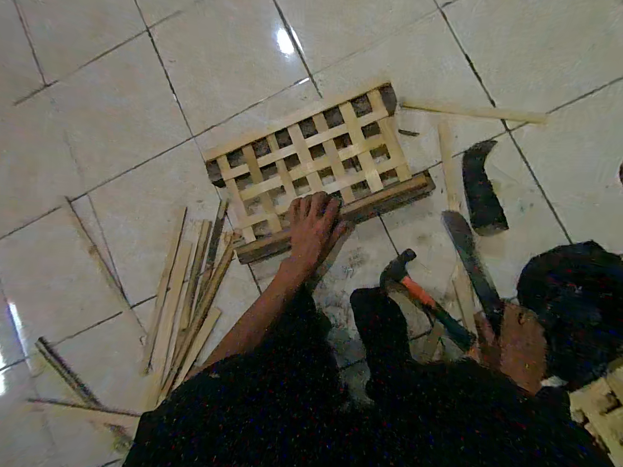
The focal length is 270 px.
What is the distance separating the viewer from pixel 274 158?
545 mm

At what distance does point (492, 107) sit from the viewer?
0.549 m

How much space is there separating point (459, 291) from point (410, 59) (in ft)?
1.621

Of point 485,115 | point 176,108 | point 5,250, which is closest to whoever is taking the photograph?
point 5,250

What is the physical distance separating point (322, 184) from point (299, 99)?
215mm

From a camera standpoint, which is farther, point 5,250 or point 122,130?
point 122,130

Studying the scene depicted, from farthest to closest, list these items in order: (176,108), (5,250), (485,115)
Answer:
(176,108)
(485,115)
(5,250)

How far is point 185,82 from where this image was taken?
66.3 cm

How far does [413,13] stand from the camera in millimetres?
577

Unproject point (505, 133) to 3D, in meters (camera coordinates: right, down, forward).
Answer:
(0.381, -0.197, 0.539)

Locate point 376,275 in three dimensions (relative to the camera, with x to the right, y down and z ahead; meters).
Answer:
(0.134, 0.086, 0.560)

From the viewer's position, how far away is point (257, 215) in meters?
0.557

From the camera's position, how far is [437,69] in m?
0.576

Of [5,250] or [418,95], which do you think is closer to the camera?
[5,250]

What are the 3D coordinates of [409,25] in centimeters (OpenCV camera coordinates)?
(20.7, -44.2, 58.0)

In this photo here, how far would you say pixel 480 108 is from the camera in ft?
1.821

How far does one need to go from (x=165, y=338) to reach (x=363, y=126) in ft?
1.997

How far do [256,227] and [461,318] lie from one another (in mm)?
437

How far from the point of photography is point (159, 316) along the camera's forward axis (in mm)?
603

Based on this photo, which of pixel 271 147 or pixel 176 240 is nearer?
pixel 271 147

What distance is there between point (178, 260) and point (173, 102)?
378 mm

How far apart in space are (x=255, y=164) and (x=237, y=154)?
0.044 metres

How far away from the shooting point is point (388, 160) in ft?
1.729
